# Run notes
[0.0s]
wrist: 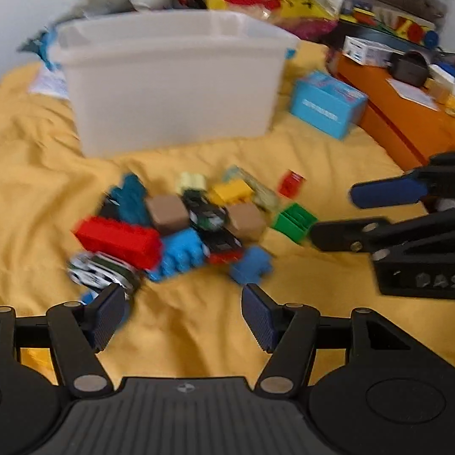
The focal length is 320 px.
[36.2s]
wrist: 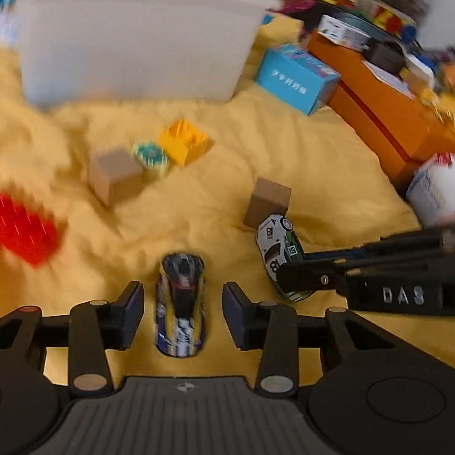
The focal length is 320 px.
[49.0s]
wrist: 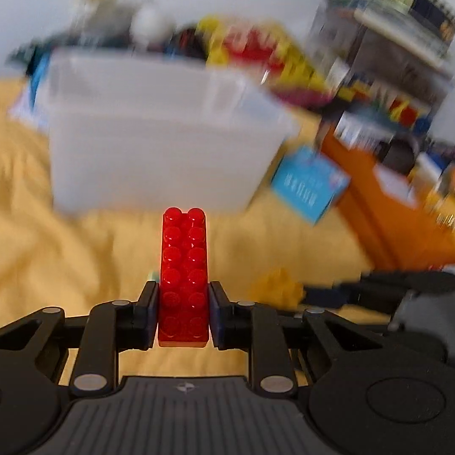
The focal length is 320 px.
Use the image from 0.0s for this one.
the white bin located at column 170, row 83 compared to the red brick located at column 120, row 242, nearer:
The red brick.
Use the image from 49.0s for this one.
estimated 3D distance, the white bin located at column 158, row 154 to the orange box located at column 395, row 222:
33.9 centimetres.
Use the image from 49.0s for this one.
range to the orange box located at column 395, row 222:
37.4 centimetres.
